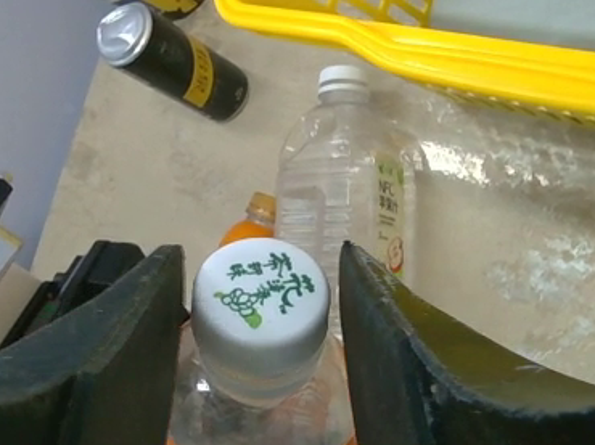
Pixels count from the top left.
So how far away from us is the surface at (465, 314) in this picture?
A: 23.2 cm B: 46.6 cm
B
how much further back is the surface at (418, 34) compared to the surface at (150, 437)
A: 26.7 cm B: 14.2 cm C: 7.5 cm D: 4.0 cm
B
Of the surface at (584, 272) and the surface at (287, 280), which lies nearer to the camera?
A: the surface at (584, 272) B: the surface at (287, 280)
B
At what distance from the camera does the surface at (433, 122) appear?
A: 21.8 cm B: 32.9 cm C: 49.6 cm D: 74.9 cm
C
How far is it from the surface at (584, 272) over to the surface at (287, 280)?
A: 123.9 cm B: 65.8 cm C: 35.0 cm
C
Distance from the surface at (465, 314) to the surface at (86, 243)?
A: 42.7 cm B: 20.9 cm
A
